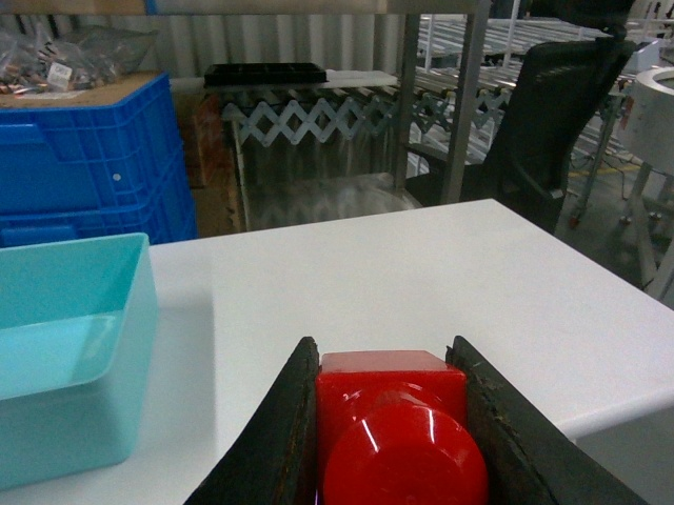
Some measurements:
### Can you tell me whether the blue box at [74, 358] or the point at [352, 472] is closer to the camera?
the point at [352, 472]

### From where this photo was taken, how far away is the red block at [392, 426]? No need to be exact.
around 0.07 m

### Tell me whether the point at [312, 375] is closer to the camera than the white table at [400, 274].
yep

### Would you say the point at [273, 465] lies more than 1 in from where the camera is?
yep

